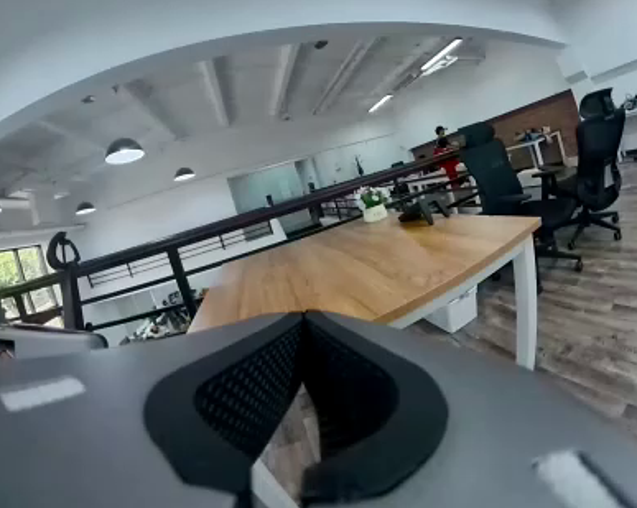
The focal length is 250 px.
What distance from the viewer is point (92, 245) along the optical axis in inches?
212.39

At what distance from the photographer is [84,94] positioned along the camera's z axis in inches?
42.36

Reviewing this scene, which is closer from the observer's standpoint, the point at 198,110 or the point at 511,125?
the point at 511,125

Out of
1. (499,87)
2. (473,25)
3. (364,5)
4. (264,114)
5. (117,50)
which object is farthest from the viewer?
(264,114)

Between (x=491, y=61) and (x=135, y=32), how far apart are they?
19.483 ft

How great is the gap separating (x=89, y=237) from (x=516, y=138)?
10451mm

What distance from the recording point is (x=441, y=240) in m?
0.717

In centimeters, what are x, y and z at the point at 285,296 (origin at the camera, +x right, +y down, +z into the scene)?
(-8.8, 11.7, 68.2)

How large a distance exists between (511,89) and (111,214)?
32.314ft

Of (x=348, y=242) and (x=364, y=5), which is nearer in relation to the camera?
(x=348, y=242)

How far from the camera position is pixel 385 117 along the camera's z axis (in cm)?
636.7

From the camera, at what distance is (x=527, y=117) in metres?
3.527

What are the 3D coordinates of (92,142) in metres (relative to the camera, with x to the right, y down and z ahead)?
(-4.871, -2.133, 3.768)

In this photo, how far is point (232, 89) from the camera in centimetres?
428.8

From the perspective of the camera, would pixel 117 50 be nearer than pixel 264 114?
Yes

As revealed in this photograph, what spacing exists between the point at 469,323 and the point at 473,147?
3.919ft

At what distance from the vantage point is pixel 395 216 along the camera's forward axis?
1.222 meters

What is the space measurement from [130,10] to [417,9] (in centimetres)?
229.2

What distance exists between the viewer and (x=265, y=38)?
1258mm

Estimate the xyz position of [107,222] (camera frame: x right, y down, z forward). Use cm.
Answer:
(-562.2, -55.9, 538.9)

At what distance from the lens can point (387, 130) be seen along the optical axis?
6.430m

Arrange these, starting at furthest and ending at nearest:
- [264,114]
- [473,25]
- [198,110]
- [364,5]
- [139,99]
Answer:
1. [264,114]
2. [198,110]
3. [139,99]
4. [473,25]
5. [364,5]

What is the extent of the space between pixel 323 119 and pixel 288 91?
4.409ft
